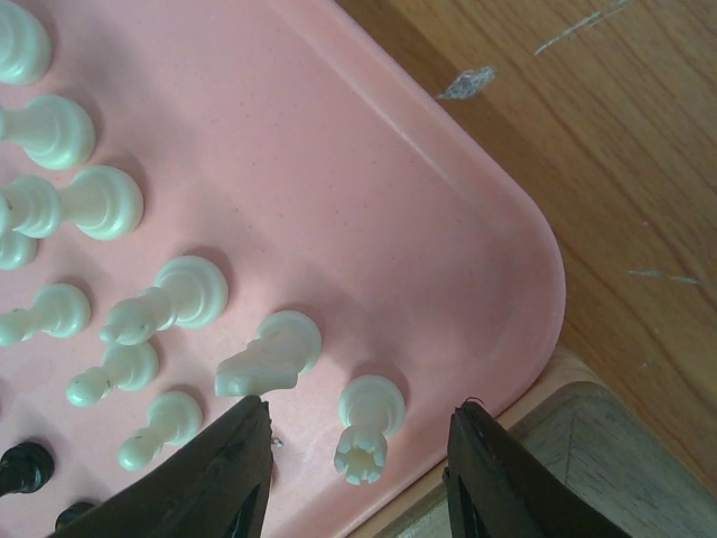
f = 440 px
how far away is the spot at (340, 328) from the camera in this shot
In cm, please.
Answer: 12
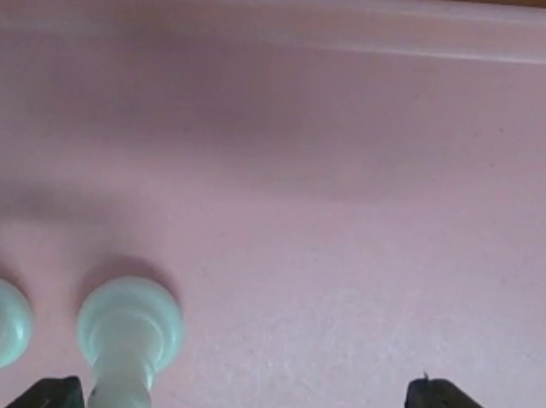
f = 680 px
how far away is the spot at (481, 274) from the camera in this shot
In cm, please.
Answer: 13
